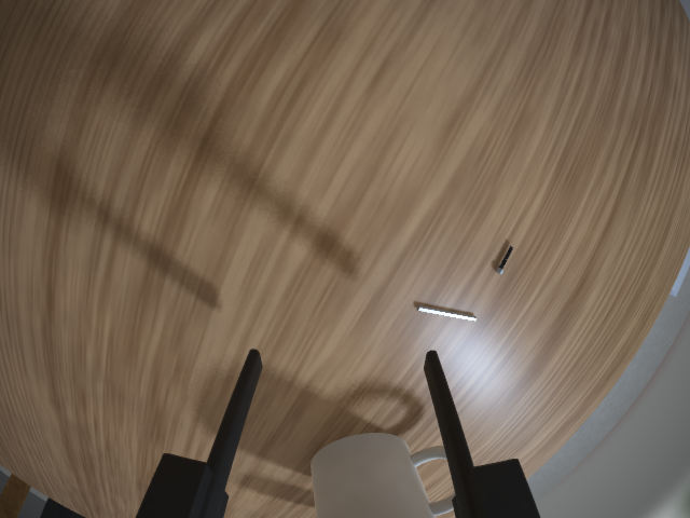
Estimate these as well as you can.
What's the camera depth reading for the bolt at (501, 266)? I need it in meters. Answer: 0.15
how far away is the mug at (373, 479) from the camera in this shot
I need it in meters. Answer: 0.15
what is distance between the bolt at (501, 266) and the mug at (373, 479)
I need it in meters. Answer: 0.15
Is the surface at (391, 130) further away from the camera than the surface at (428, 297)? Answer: no
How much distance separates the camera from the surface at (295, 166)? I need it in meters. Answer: 0.12
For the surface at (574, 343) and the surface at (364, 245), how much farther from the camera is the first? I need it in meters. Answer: 0.06
